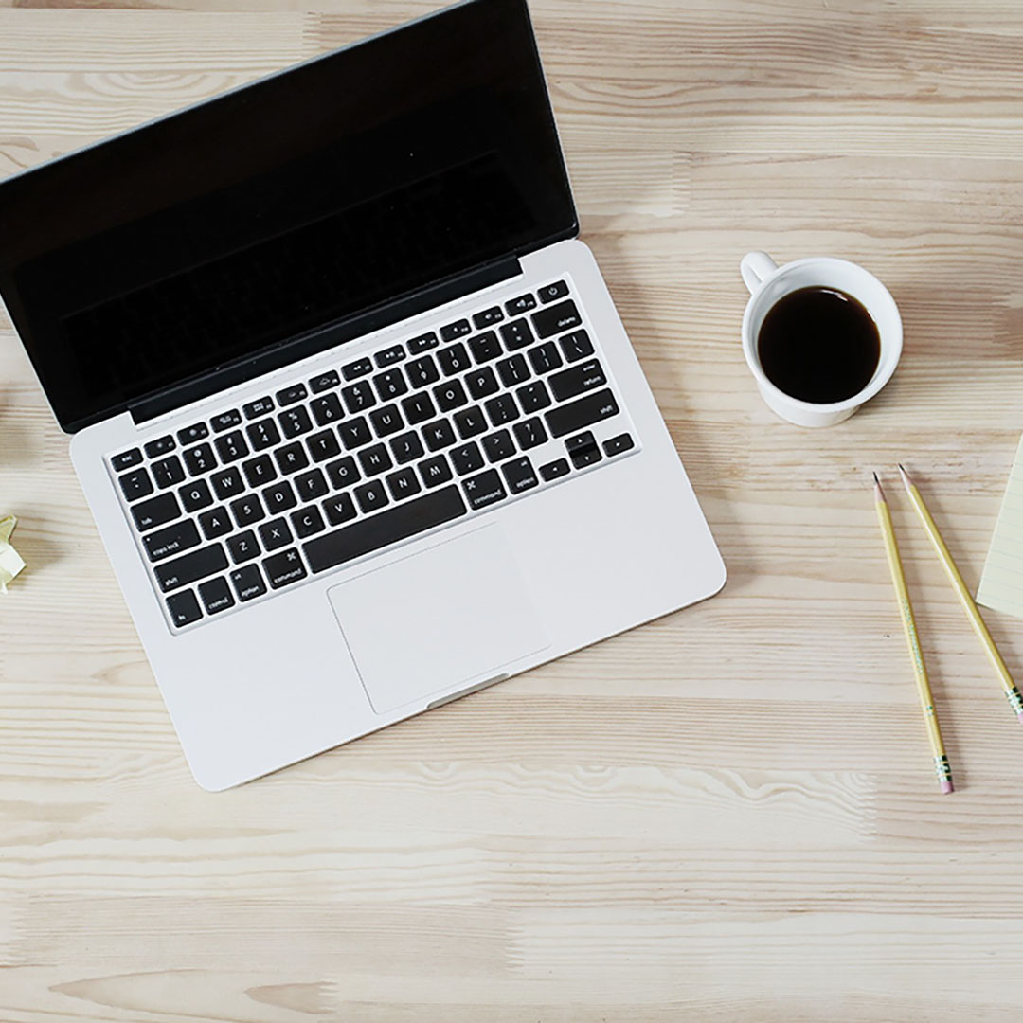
How much jaw opening does the white coffee cup located at (x=816, y=277) require?
To fit around the white coffee cup located at (x=816, y=277), the fingers should spread 3.4 inches.
Compute the real length of the pencil located at (x=913, y=641).
Tip to tip, the pencil located at (x=913, y=641) measures about 7.2 inches.
What length does the shift key located at (x=191, y=566) have?
At full length, the shift key located at (x=191, y=566) measures close to 1.6 inches.
I'm curious how long the laptop keyboard located at (x=371, y=452) is.
Taking its longest dimension, the laptop keyboard located at (x=371, y=452) measures about 10.9 inches.
distance from the laptop keyboard located at (x=371, y=452) to the white coffee cup located at (x=816, y=277)?
The straight-line distance between the laptop keyboard located at (x=371, y=452) and the white coffee cup located at (x=816, y=277) is 10.5 inches.
How long would the spacebar key located at (x=384, y=529) be if I held it up to a ruler?
The real-world length of the spacebar key located at (x=384, y=529) comes to approximately 3.6 inches.
